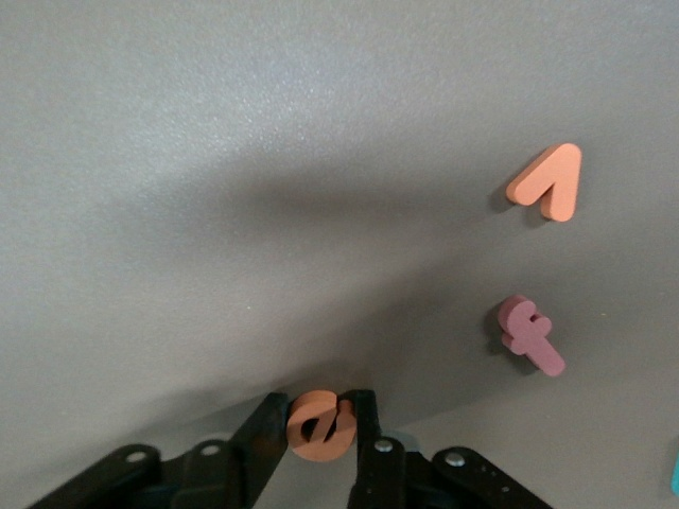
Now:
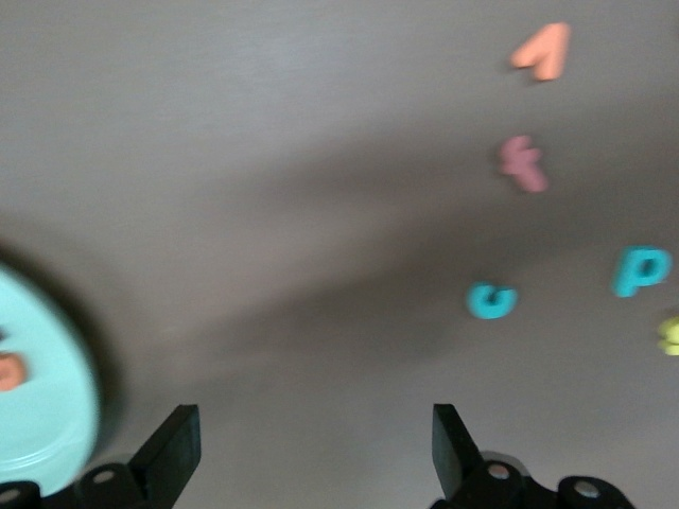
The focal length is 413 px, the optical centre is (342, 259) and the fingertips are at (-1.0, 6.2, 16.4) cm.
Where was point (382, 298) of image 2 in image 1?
out of view
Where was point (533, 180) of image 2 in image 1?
[546, 363]
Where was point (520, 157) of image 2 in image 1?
[527, 329]
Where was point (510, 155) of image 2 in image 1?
[512, 329]
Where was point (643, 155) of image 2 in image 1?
out of view
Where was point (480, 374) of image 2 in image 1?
out of view
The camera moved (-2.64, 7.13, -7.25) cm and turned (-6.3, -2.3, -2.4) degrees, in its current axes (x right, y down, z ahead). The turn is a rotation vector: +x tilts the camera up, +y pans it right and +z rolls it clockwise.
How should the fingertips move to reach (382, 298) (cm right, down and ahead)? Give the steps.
Match in image 1: out of view, so can't triangulate
Depth ≈ 25.3 cm
Right of the camera = (x − centre x) × depth / focal length = (382 − 342) × 25.3 / 413 = 2.5 cm
Down from the camera = (y − centre y) × depth / focal length = (298 − 259) × 25.3 / 413 = 2.4 cm
Offset = (right, down, depth) − fingertips = (2.5, 2.4, 25.3) − (-1.0, 6.2, 16.4) = (3.5, -3.8, 8.9) cm
Would closing now pinch that exact spot? no
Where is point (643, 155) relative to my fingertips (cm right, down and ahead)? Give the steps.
Match in image 1: out of view, so can't triangulate
Depth ≈ 22.7 cm
Right of the camera ≈ 16.8 cm
Down from the camera ≈ -5.8 cm
Offset = (right, down, depth) − fingertips = (16.8, -5.8, 22.7) − (-1.0, 6.2, 16.4) = (17.8, -12.0, 6.3) cm
Would closing now pinch that exact spot? no
